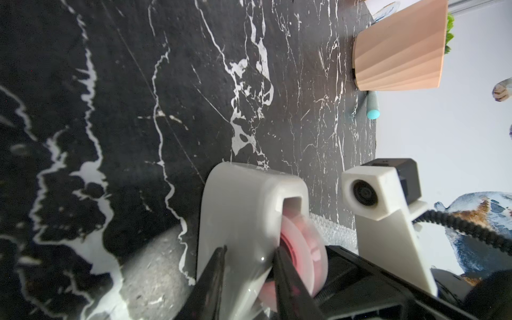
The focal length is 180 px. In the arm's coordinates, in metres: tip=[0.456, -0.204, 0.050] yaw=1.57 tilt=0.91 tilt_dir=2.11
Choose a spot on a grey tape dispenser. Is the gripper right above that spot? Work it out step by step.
Grey tape dispenser: pixel (249, 210)
Going straight down, the gripper lands at: (250, 257)
Error right in the image ≈ -0.004 m
Error up in the image ≈ 0.025 m
Image right, in the arm's axes = (cos(yaw), sin(yaw)) = (cos(1.57), sin(1.57)) = (0.001, 1.000)
Image up, in the arm's axes = (-sin(yaw), cos(yaw)) = (-1.000, 0.001)
Move = error right × image right + error up × image up = -0.004 × (0.001, 1.000) + 0.025 × (-1.000, 0.001) = (-0.025, -0.004) m
New position = tip + move = (0.456, -0.204) + (-0.025, -0.004) = (0.431, -0.208) m
Length of the move = √((-0.025)² + (-0.004)²) = 0.025 m
Lined up (within 0.02 m)? 0.025 ≥ 0.02, so no
